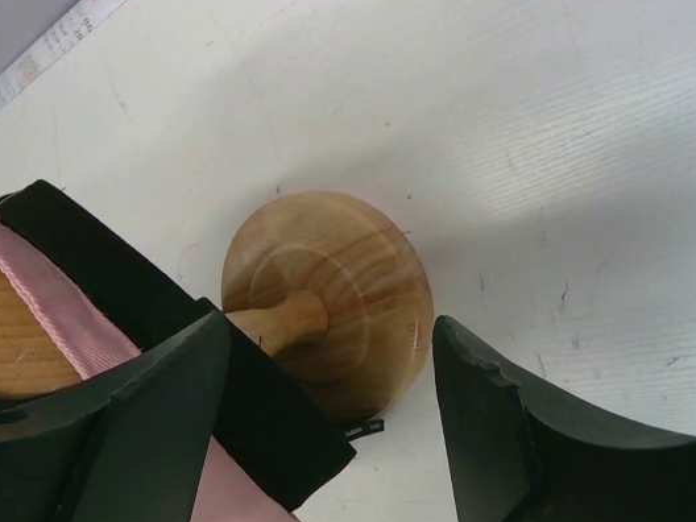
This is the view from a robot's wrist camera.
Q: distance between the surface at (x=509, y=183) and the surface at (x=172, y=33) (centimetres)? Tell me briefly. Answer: Best guess: 27.1 centimeters.
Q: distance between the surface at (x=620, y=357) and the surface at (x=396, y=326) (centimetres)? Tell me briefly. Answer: Best guess: 12.2 centimeters.
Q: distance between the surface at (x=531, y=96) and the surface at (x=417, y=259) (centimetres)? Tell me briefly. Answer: Best guess: 11.0 centimeters.
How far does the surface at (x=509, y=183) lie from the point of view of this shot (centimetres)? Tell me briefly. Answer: About 28.0 centimeters from the camera.
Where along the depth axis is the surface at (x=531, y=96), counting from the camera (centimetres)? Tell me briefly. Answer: I'd say 26.7 centimeters.
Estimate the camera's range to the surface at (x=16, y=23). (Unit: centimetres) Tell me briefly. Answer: Close to 44.9 centimeters.
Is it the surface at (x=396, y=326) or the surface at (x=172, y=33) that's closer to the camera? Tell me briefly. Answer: That would be the surface at (x=396, y=326).
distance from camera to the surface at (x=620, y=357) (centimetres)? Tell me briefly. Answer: 26.8 centimeters.
